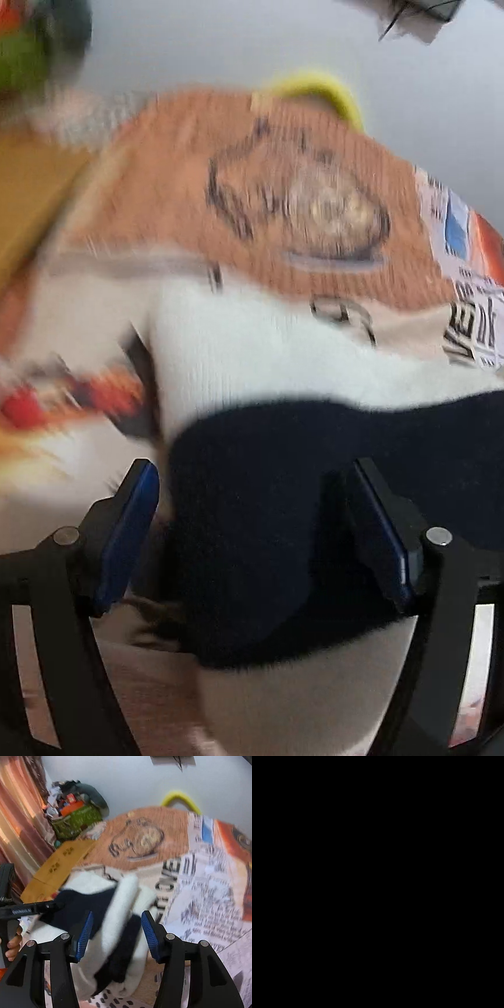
Between the sweater at (119, 901) and the spot at (29, 841), the one lying at greater depth is the spot at (29, 841).
Of the spot at (24, 848) and the spot at (198, 877), the shallower in depth is the spot at (198, 877).
A string stretched from the spot at (29, 841) to the sweater at (119, 901) would measure 161.0 cm.
